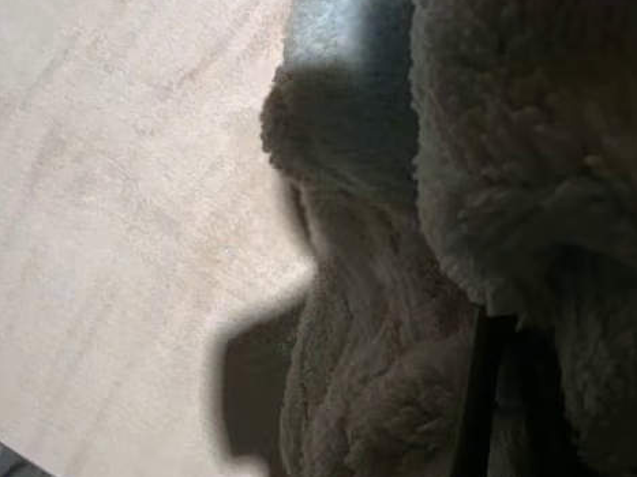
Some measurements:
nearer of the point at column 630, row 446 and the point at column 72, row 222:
the point at column 630, row 446
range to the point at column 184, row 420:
22.1 cm
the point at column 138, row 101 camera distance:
21.3 cm
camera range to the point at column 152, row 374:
22.1 cm
